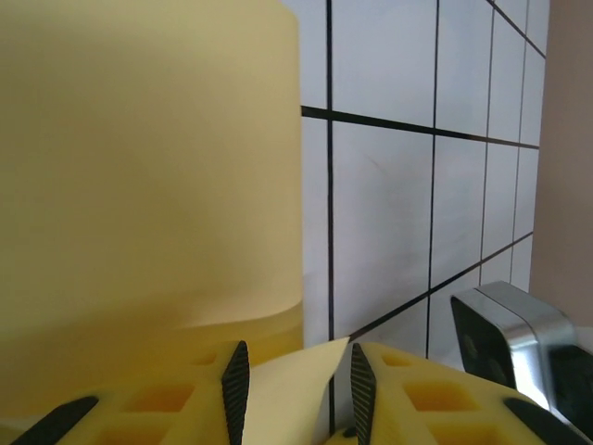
Q1. Of the two, the spot at pixel (463,315) and the spot at pixel (152,358), which one is farther back? Answer in JSON.
A1. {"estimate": "spot at pixel (463,315)"}

Q2. What's the distance from my viewpoint to the spot at pixel (323,223) in mm? Answer in JSON.
A2. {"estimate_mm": 151}

Q3. Need to know how much deeper the spot at pixel (255,309) is than the spot at pixel (20,139). Answer in mm. Answer in JSON.
A3. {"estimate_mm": 51}

Q4. camera to the spot at pixel (80,57) distance pls
Answer in mm. Answer in JSON.
A4. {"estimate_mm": 83}

Q5. How far into the scene is the spot at pixel (466,186), counting from the camera in mm? Answer in JSON.
A5. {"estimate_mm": 265}

Q6. How far from the spot at pixel (152,358) is the spot at pixel (466,186) in mm? Answer in JSON.
A6. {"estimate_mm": 241}

Q7. Estimate the true distance between the spot at pixel (255,309) and the spot at pixel (463,315). Answer in mm. Answer in JSON.
A7. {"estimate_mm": 84}

